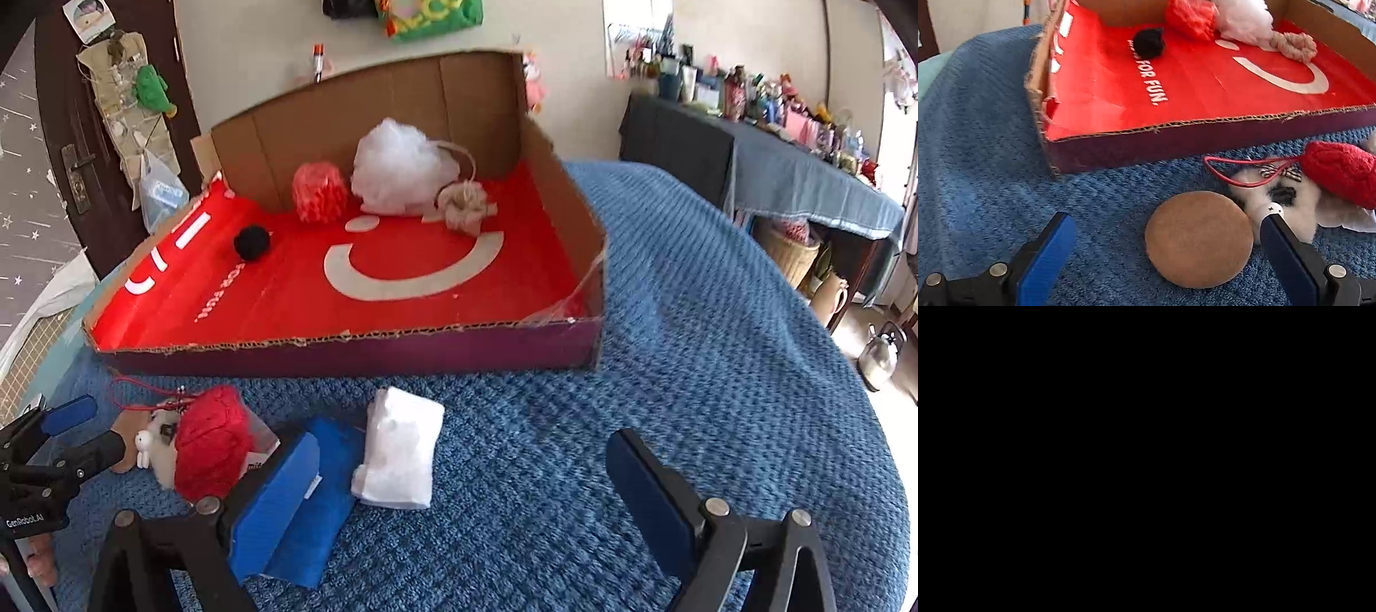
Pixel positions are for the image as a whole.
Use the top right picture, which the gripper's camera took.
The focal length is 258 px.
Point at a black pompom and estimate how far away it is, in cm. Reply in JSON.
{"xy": [1149, 42], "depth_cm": 24.7}
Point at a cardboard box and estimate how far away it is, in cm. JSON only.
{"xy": [1210, 135], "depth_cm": 14.5}
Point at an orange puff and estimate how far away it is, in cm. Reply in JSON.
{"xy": [1191, 13], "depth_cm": 27.3}
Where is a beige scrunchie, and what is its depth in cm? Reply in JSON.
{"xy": [1293, 46], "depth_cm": 30.2}
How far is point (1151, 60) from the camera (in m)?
0.259
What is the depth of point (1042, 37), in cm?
14.3
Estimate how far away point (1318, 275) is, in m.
0.063
